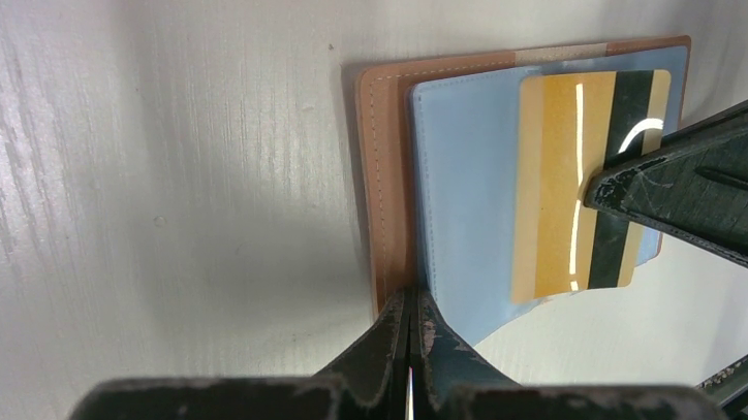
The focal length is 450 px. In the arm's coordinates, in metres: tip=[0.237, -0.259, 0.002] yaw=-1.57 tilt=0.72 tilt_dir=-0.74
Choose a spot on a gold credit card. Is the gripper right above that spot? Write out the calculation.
Gold credit card: pixel (593, 112)
Going straight down, the gripper lands at: (405, 292)
Offset right in the picture ≈ 0.066 m
Offset up in the picture ≈ 0.058 m
Picture right, in the arm's axes = (cos(yaw), sin(yaw)) = (cos(-1.57), sin(-1.57)) = (0.001, -1.000)
Picture up, in the arm's axes = (-sin(yaw), cos(yaw)) = (1.000, 0.001)
Move = offset right × picture right + offset up × picture up = 0.066 × (0.001, -1.000) + 0.058 × (1.000, 0.001) = (0.058, -0.066) m
New position = tip + move = (0.237, -0.259) + (0.058, -0.066) = (0.295, -0.325) m
Distance to move = √(0.058² + (-0.066)²) = 0.088 m
Lined up (within 0.02 m)? 0.088 ≥ 0.02, so no
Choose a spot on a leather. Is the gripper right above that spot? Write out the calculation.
Leather: pixel (385, 79)
Going straight down, the gripper lands at: (405, 292)
Offset right in the picture ≈ -0.009 m
Offset up in the picture ≈ 0.069 m
Picture right, in the arm's axes = (cos(yaw), sin(yaw)) = (cos(-1.57), sin(-1.57)) = (0.001, -1.000)
Picture up, in the arm's axes = (-sin(yaw), cos(yaw)) = (1.000, 0.001)
Move = offset right × picture right + offset up × picture up = -0.009 × (0.001, -1.000) + 0.069 × (1.000, 0.001) = (0.069, 0.009) m
New position = tip + move = (0.237, -0.259) + (0.069, 0.009) = (0.306, -0.250) m
Distance to move = √(0.069² + 0.009²) = 0.070 m
Lined up (within 0.02 m)? 0.070 ≥ 0.02, so no
